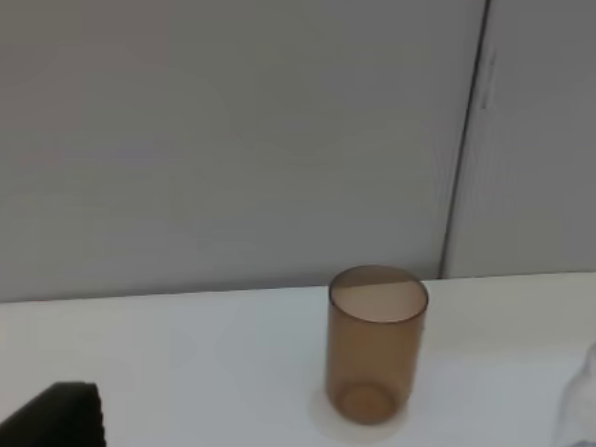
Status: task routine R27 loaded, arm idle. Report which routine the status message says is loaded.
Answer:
The loaded routine is R27.
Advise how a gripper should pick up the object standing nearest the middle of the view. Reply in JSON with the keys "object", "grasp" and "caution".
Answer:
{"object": "translucent brown cup", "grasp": "close the fingers around opposite sides of the body and lift it straight up", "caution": "squeeze gently, as it may crack or slip"}
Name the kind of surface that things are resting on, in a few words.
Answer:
A plain white surface
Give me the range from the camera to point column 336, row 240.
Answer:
around 702 mm
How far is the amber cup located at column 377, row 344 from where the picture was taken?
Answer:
around 536 mm
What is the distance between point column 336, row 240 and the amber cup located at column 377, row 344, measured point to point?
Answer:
around 178 mm
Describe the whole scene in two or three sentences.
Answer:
A translucent brown cup stands upright on a white surface, in front of plain grey panels. Part of a clear or whitish object shows at the right edge, and a dark shape pokes in at the lower left corner.
